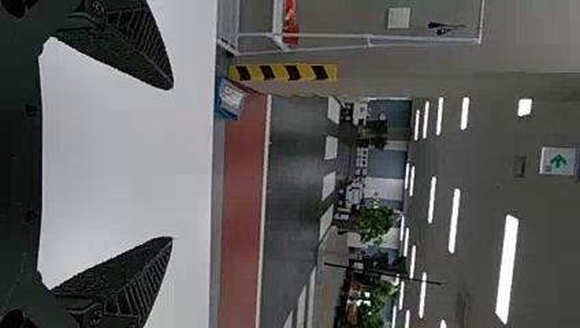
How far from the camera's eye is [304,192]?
491.2 cm

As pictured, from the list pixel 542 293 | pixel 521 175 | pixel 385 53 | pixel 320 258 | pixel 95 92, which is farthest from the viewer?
pixel 320 258

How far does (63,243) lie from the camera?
289 mm

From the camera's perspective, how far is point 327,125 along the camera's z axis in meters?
6.527

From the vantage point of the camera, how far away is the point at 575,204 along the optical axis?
7.973 feet

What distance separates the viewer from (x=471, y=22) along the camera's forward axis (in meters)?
1.724

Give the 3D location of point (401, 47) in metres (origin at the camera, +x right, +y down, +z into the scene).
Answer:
(0.698, -0.727, 1.849)

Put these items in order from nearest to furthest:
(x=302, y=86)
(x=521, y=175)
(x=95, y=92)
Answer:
1. (x=95, y=92)
2. (x=302, y=86)
3. (x=521, y=175)

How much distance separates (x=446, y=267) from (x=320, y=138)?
3719 millimetres

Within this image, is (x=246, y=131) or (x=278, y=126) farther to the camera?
(x=278, y=126)

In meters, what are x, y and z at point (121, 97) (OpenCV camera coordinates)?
(-0.195, -0.075, 0.340)

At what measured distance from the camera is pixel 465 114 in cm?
569.7

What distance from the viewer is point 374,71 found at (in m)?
1.903

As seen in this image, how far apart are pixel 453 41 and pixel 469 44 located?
0.226 metres

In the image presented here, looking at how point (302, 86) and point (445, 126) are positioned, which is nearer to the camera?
point (302, 86)

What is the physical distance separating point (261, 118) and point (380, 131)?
9360 millimetres

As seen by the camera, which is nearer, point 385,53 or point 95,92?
point 95,92

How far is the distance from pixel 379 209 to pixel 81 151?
9790 mm

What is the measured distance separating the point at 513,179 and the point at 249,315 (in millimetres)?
3414

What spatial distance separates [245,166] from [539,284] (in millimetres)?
3031

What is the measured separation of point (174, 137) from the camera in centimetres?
43.5

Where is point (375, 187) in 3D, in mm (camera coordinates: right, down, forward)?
(3239, 955, 11250)

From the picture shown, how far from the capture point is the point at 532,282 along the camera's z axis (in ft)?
9.611
